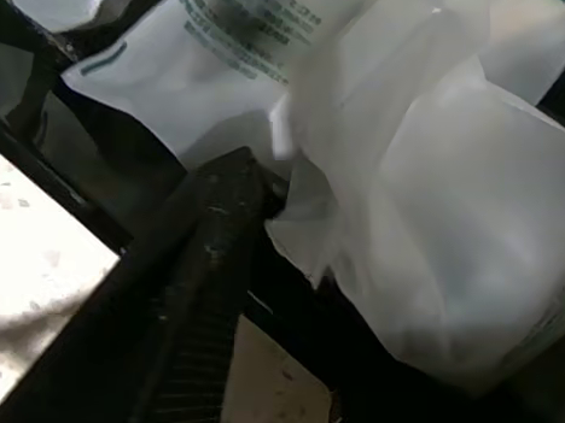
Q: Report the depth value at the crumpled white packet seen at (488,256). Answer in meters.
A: 0.129 m.
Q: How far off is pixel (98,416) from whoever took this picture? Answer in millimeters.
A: 76 mm.
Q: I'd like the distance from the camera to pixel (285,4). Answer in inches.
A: 5.7 in.
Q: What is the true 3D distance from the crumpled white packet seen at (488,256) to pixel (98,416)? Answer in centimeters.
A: 7.4 cm.
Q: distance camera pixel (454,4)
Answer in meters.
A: 0.136 m.
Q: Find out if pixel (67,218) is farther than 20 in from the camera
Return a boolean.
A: False
